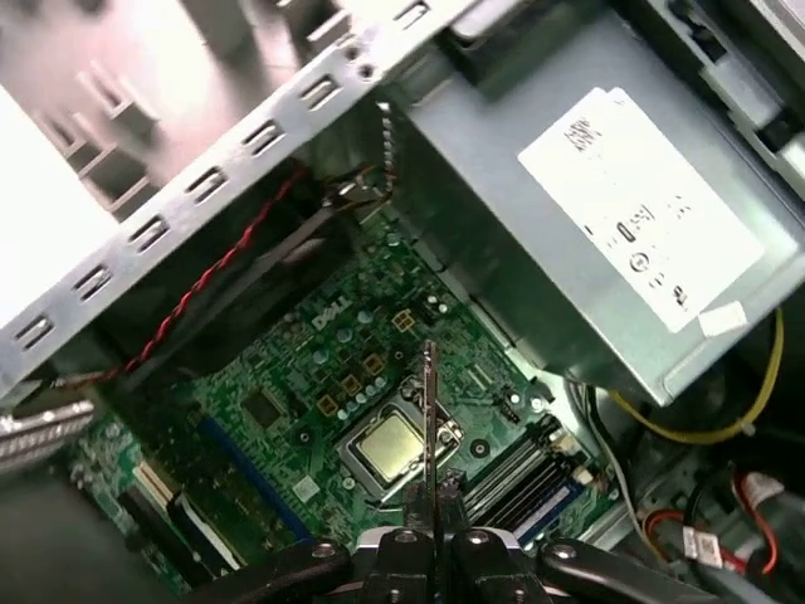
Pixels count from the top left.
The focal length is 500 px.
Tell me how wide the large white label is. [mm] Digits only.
43
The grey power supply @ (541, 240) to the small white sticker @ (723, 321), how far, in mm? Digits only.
66
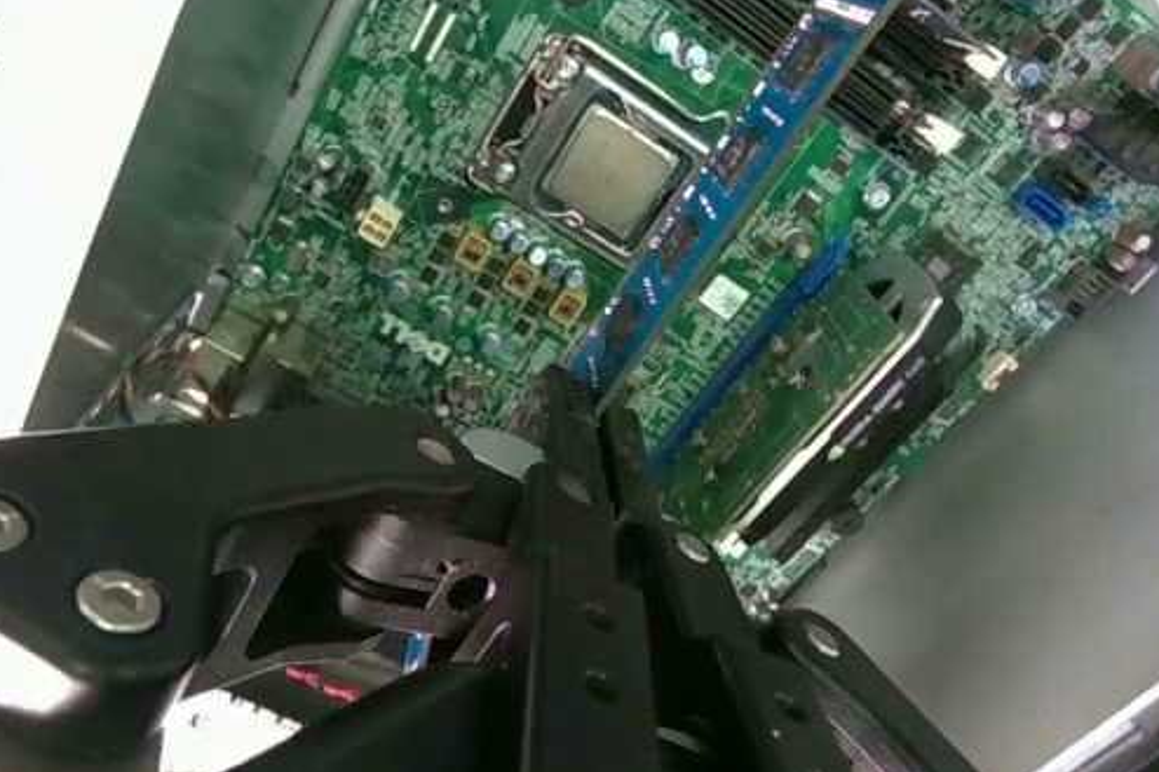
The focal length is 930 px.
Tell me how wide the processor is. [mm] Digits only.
35
